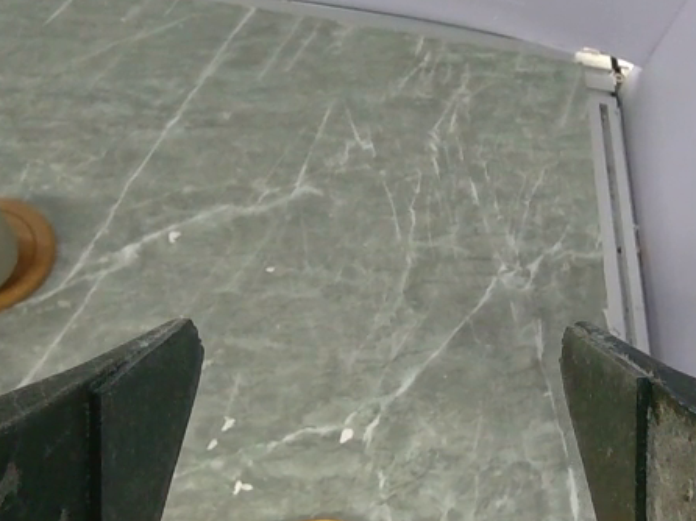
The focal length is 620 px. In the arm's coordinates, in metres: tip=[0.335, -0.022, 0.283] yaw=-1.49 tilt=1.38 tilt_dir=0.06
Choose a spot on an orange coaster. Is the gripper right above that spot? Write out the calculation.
Orange coaster: pixel (36, 236)
Where the gripper would land: (337, 488)
Gap right in the image ≈ -0.223 m
Gap up in the image ≈ 0.161 m
Image right, in the arm's axes = (cos(yaw), sin(yaw)) = (cos(-1.49), sin(-1.49)) = (0.081, -0.997)
Image up, in the arm's axes = (-sin(yaw), cos(yaw)) = (0.997, 0.081)
Move = gap right × image right + gap up × image up = -0.223 × (0.081, -0.997) + 0.161 × (0.997, 0.081) = (0.142, 0.235) m
Target = tip + move = (0.335, -0.022) + (0.142, 0.235) = (0.477, 0.213) m
Distance to move = √(0.142² + 0.235²) = 0.275 m
Lined up (within 0.02 m)? 0.275 ≥ 0.02, so no
